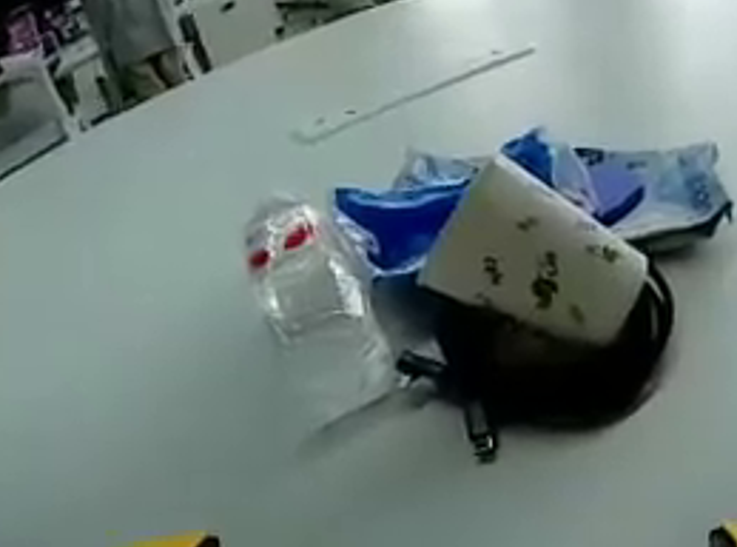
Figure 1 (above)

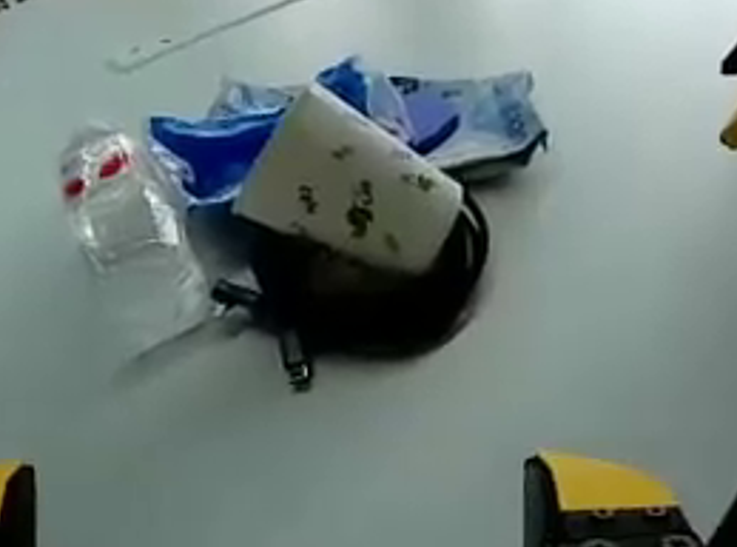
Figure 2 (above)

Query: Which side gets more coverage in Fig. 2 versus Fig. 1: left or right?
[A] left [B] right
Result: B
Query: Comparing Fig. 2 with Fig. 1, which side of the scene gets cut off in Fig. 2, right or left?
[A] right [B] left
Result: B
